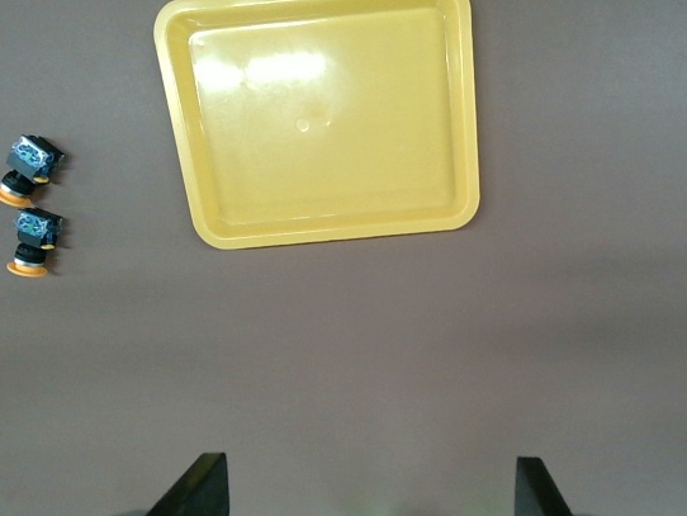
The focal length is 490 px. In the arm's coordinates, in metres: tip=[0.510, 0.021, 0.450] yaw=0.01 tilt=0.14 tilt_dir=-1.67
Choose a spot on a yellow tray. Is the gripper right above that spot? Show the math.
Yellow tray: pixel (462, 216)
Where the gripper would land: (401, 241)
Gap right in the image ≈ 0.072 m
Gap up in the image ≈ 0.032 m
Image right, in the arm's axes = (cos(yaw), sin(yaw)) = (cos(0.01), sin(0.01)) = (1.000, 0.010)
Image up, in the arm's axes = (-sin(yaw), cos(yaw)) = (-0.010, 1.000)
Move = gap right × image right + gap up × image up = 0.072 × (1.000, 0.010) + 0.032 × (-0.010, 1.000) = (0.072, 0.033) m
New position = tip + move = (0.510, 0.021) + (0.072, 0.033) = (0.582, 0.054) m
Length of the move = √(0.072² + 0.033²) = 0.079 m
Lined up (within 0.02 m)? 0.079 ≥ 0.02, so no
